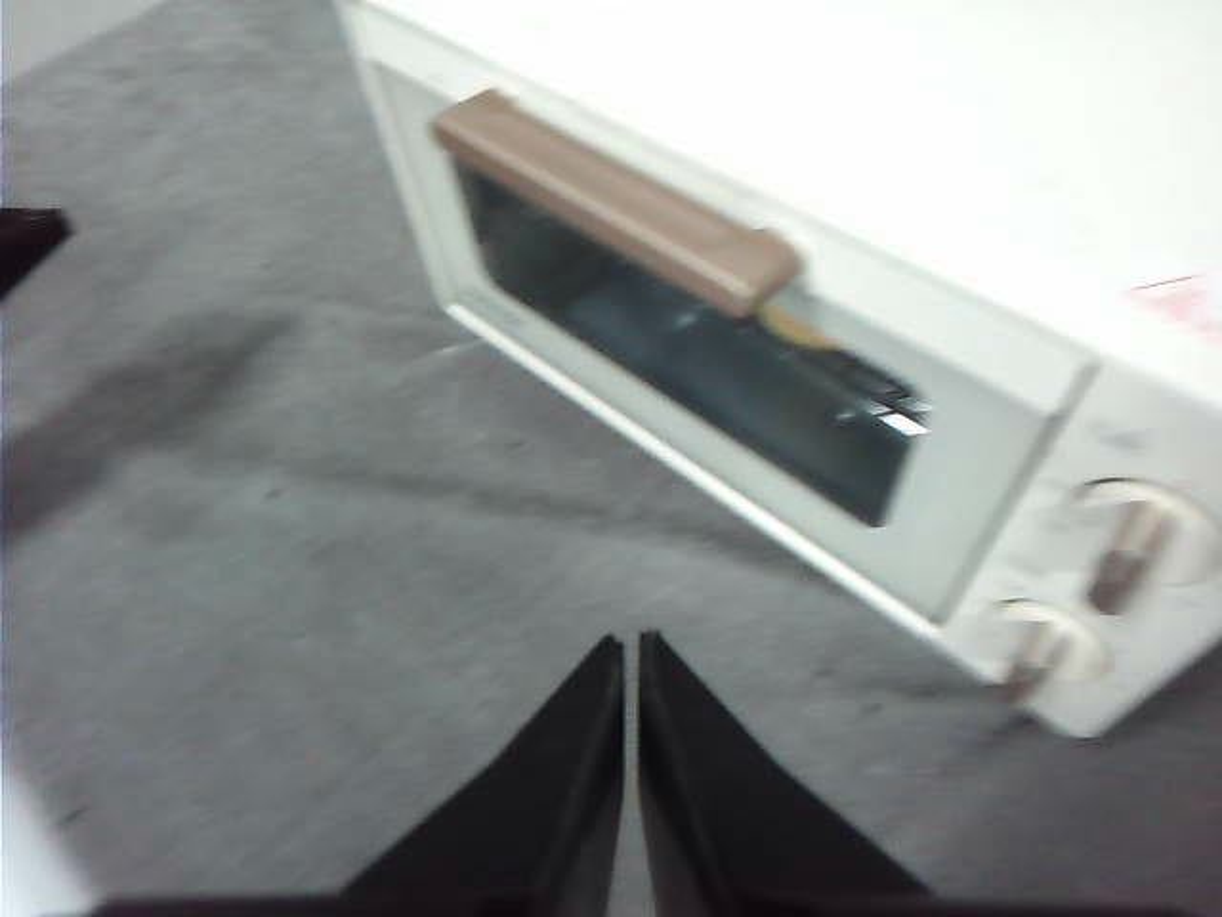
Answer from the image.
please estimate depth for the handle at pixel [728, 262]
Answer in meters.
Approximately 0.243 m

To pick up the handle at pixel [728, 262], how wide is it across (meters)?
Approximately 0.025 m

